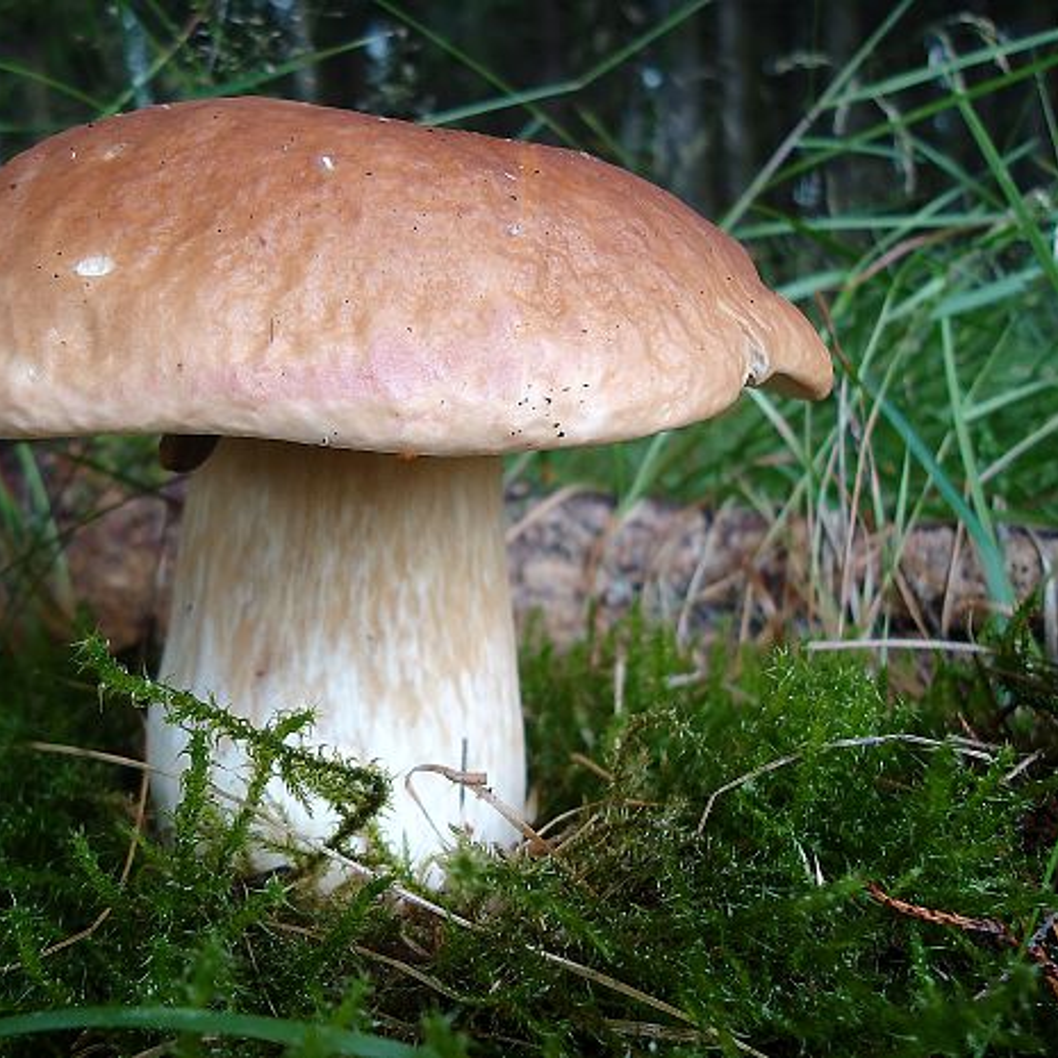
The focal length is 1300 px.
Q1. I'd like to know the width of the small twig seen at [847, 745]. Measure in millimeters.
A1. 1

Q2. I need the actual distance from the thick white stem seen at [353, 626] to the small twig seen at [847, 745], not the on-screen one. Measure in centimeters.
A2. 8.1

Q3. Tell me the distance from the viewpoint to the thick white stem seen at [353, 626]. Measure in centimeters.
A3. 21.4

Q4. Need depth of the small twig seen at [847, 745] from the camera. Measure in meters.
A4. 0.206

